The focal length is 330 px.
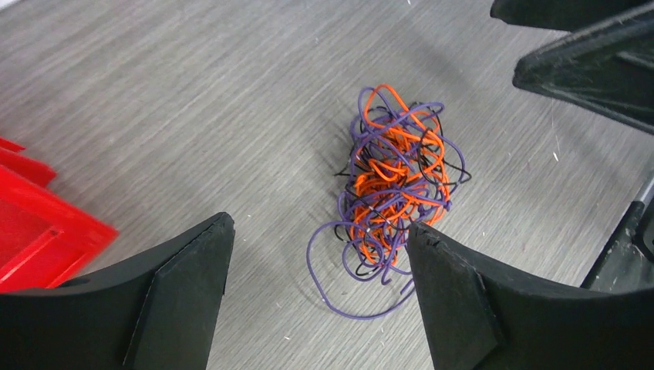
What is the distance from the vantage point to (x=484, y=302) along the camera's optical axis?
7.7 centimetres

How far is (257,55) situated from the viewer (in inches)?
9.35

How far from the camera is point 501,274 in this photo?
0.269ft

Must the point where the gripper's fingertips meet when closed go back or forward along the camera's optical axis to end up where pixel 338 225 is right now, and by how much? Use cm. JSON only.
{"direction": "forward", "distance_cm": 9.2}

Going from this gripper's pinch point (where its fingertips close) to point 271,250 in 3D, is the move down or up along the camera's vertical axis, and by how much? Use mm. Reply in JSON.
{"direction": "down", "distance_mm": 26}

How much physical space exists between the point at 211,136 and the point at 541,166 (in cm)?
28.4

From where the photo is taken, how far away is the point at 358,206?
0.231 m

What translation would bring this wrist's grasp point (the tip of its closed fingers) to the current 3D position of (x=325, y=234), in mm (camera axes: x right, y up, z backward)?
(2, -16, -88)

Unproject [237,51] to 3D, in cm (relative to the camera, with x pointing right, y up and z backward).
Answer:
(-6.3, 9.5, -23.4)

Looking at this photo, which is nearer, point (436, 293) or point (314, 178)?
point (436, 293)

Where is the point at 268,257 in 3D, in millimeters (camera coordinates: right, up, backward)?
(-40, -48, -224)

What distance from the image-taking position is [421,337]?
0.250 m

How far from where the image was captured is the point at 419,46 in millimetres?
278

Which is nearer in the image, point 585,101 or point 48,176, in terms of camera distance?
point 585,101

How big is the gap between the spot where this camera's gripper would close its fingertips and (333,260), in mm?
95

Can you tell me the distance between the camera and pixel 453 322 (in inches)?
3.77

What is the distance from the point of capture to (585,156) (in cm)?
31.9

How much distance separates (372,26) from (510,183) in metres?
0.178

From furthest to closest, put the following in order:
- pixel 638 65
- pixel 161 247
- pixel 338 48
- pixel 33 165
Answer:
pixel 338 48
pixel 33 165
pixel 638 65
pixel 161 247

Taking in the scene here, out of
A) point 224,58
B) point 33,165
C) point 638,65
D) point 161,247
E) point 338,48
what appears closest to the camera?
point 161,247

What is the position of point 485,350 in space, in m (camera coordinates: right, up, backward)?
(0.037, -0.038, -0.077)

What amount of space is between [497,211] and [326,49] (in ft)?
0.637

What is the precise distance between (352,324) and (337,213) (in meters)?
0.080

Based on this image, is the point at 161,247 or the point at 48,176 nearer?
the point at 161,247

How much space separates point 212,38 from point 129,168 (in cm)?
10.4

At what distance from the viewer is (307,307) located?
8.99 inches

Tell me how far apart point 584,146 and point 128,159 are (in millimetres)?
393
